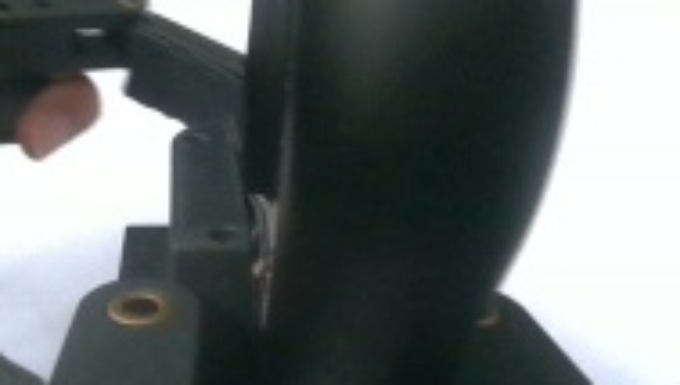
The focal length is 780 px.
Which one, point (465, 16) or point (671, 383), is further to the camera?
point (671, 383)

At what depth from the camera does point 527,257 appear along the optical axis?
333 millimetres

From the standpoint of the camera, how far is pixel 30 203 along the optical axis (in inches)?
16.35

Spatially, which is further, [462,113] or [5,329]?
[5,329]

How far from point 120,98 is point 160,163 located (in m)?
0.07

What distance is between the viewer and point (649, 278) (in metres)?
0.32

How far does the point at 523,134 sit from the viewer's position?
0.05 m

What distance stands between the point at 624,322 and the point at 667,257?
0.112 feet

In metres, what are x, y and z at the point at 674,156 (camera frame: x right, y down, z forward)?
(0.134, -0.016, 0.355)

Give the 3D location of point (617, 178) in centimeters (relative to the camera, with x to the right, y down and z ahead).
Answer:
(11.1, -0.7, 35.3)

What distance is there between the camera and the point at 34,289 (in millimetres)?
370

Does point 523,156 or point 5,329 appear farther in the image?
point 5,329

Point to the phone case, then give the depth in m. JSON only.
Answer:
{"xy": [408, 127], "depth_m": 0.045}

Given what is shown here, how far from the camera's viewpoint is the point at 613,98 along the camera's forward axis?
0.39 meters

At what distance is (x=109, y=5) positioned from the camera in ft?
0.63

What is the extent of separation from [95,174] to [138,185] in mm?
33

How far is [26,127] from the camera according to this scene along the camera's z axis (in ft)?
0.61
